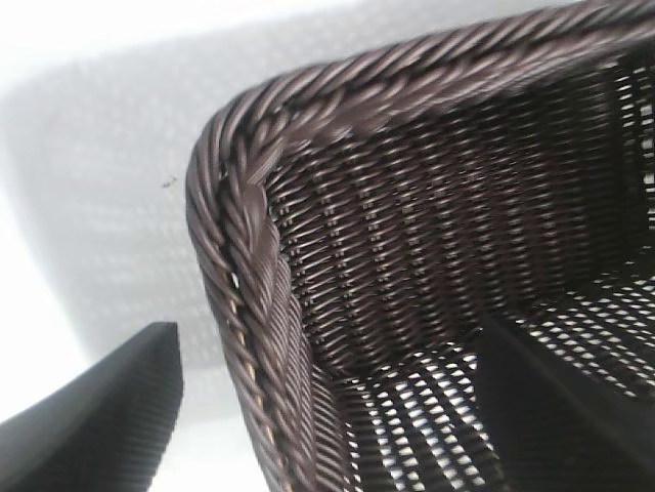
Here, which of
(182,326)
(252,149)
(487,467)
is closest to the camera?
(252,149)

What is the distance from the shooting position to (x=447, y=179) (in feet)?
0.95

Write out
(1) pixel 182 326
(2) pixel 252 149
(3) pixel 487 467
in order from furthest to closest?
1. (1) pixel 182 326
2. (3) pixel 487 467
3. (2) pixel 252 149

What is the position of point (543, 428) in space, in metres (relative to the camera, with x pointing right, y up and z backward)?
(0.037, -0.034, -0.093)

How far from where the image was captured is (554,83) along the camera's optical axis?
299 millimetres

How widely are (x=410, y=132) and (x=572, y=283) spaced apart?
0.456 ft

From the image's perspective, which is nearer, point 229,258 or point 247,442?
point 229,258

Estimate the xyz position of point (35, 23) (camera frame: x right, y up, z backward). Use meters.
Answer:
(-0.132, 0.093, -0.237)

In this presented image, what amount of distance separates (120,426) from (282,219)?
0.607ft

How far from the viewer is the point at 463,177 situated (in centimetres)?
29.3

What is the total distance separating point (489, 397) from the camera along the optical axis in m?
0.12

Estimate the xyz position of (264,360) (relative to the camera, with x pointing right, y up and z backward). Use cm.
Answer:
(-2.3, -4.3, -18.0)

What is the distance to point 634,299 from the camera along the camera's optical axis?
12.01 inches

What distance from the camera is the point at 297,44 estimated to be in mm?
276

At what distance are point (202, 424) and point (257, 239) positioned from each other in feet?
0.49

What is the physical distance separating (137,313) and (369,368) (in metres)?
0.13

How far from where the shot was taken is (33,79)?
0.786ft

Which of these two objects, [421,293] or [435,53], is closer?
[435,53]

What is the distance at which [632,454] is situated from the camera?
6.9 cm

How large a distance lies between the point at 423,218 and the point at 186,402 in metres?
0.16

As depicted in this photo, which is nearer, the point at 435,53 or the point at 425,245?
the point at 435,53

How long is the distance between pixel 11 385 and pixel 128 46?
0.558 feet

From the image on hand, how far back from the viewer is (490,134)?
295 millimetres
